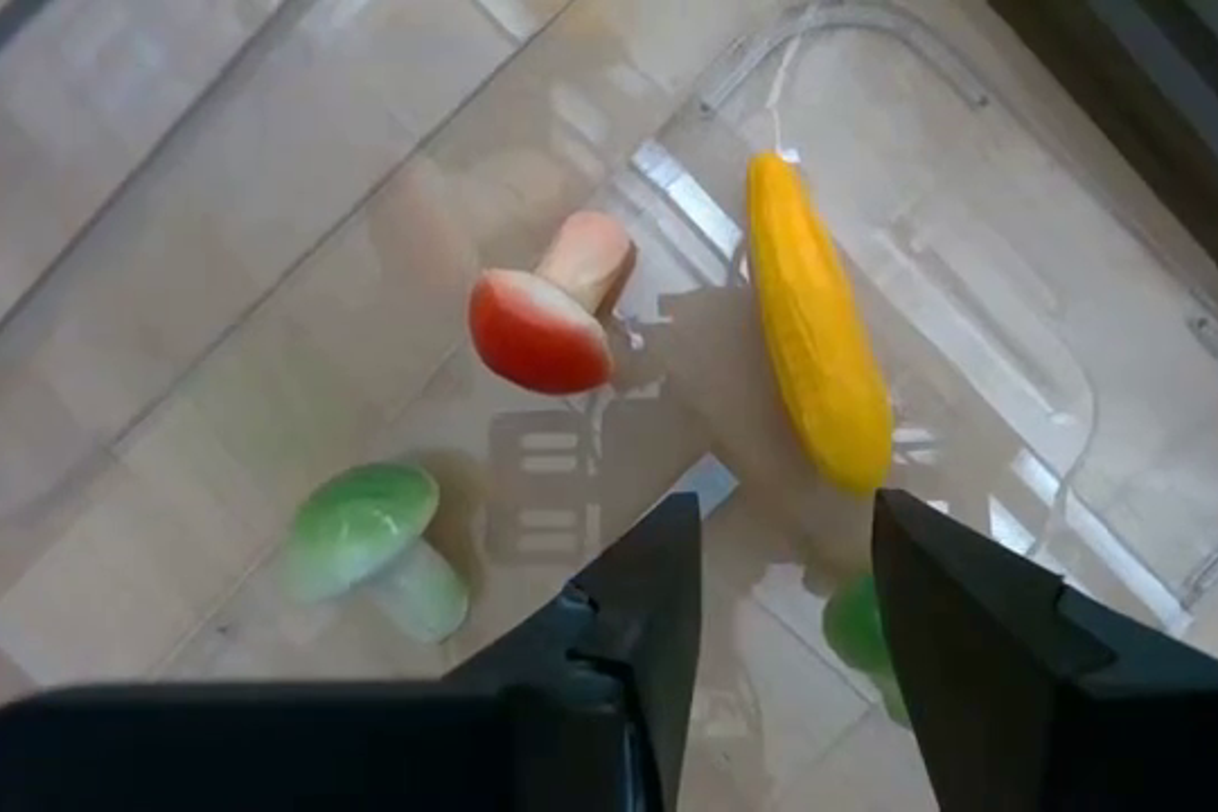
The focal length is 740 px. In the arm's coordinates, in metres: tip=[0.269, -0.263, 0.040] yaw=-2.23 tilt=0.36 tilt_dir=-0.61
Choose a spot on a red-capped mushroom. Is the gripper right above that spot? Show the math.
Red-capped mushroom: at (544, 316)
Spot straight below the gripper: (765, 495)
Gap right in the picture ≈ -0.038 m
Gap up in the picture ≈ 0.033 m
Picture right, in the arm's axes = (cos(yaw), sin(yaw)) = (cos(-2.23), sin(-2.23)) = (-0.612, -0.790)
Picture up, in the arm's axes = (-sin(yaw), cos(yaw)) = (0.790, -0.612)
Move = gap right × picture right + gap up × picture up = -0.038 × (-0.612, -0.790) + 0.033 × (0.790, -0.612) = (0.049, 0.010) m
Goal = tip + move = (0.269, -0.263) + (0.049, 0.010) = (0.318, -0.253) m
Length of the move = √(0.049² + 0.010²) = 0.050 m
Lined up (within 0.02 m)? 0.050 ≥ 0.02, so no
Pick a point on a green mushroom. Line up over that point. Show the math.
Green mushroom: at (375, 542)
Spot straight below the gripper: (765, 495)
Gap right in the picture ≈ -0.068 m
Gap up in the picture ≈ -0.006 m
Picture right, in the arm's axes = (cos(yaw), sin(yaw)) = (cos(-2.23), sin(-2.23)) = (-0.612, -0.790)
Picture up, in the arm's axes = (-sin(yaw), cos(yaw)) = (0.790, -0.612)
Move = gap right × picture right + gap up × picture up = -0.068 × (-0.612, -0.790) + (-0.006) × (0.790, -0.612) = (0.037, 0.057) m
Goal = tip + move = (0.269, -0.263) + (0.037, 0.057) = (0.306, -0.206) m
Length of the move = √(0.037² + 0.057²) = 0.068 m
Lined up before the move (within 0.02 m)? 0.068 ≥ 0.02, so no
